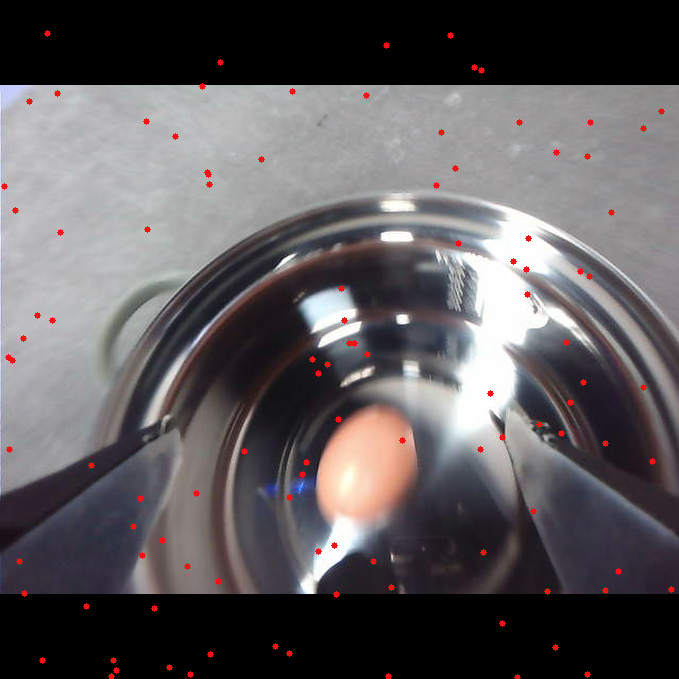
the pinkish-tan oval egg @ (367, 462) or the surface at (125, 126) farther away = surface at (125, 126)
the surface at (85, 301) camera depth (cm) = 40
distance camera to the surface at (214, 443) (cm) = 23
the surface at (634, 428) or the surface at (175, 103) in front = surface at (634, 428)
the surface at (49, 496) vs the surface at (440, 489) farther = surface at (440, 489)
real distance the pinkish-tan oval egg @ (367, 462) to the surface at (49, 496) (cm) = 15
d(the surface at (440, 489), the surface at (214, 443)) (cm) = 12
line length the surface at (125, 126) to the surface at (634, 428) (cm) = 51
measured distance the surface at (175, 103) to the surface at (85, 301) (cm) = 23
